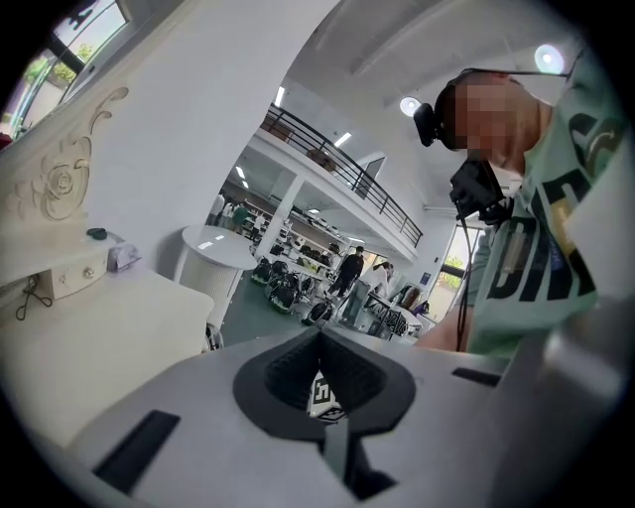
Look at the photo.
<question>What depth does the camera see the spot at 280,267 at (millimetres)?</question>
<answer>about 2960mm</answer>
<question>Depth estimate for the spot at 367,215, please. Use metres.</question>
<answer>about 4.350m</answer>
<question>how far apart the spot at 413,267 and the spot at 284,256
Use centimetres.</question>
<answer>about 547.4cm</answer>
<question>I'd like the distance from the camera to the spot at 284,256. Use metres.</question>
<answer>about 3.858m</answer>
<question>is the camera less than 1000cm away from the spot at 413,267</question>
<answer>yes</answer>
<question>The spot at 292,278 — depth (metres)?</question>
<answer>about 2.575m</answer>
